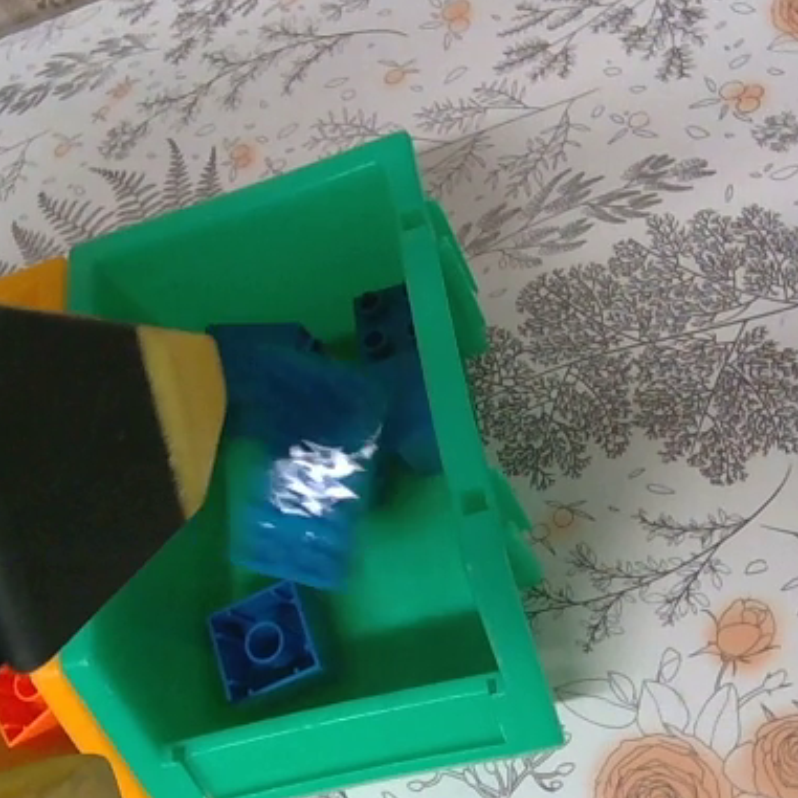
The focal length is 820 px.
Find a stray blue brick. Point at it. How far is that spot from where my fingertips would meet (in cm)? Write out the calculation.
Where the fingertips would meet: at (481, 788), depth ~ 9.3 cm
Stray blue brick: at (267, 650), depth ~ 26.2 cm
Ahead = object depth - fingertip depth = 26.2 - 9.3 = 16.9 cm
Right of the fingertips ~ -6.7 cm
Down from the fingertips ~ 2.0 cm
Total distance = sqrt(ahead**2 + right**2 + down**2) = sqrt(16.9**2 + (-6.7)**2 + 2.0**2) = 18.3 cm
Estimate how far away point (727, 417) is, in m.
0.272
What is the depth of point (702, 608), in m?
0.253
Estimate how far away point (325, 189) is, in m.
0.251
